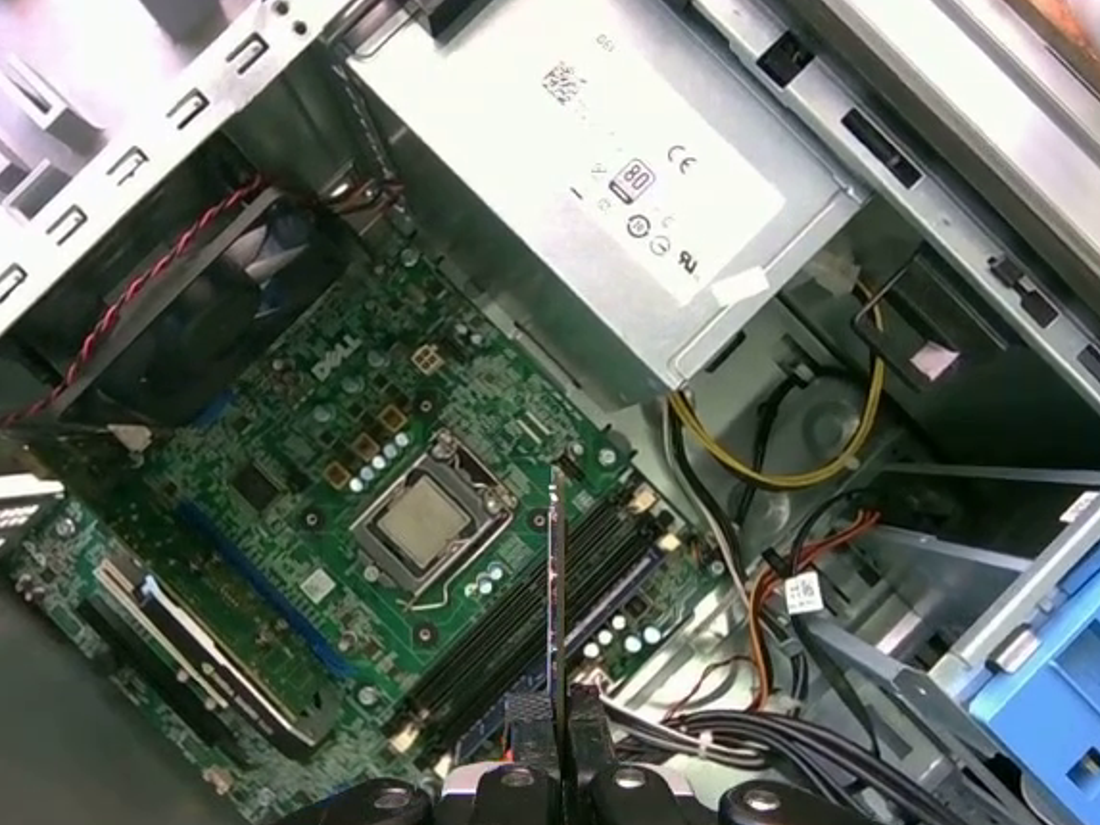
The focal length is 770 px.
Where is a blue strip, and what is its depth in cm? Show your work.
Location: (189, 511)
Opposite edges: (181, 503), (350, 676)
Apparent size = √((350 - 181)² + (676 - 503)²) = 242 px
Physical size ≈ 11.1 cm
Depth = focal length × physical size / apparent size = 770 × 11.1 / 242 = 35.3 cm
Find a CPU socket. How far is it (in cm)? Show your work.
Location: (448, 507)
Opposite edges: (382, 569), (482, 469)
Apparent size = √((482 - 382)² + (569 - 469)²) = 141 px
Physical size ≈ 6.5 cm
Depth = focal length × physical size / apparent size = 770 × 6.5 / 141 = 35.5 cm
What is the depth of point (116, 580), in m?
0.339
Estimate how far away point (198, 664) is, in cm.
28.3
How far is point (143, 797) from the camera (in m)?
0.315
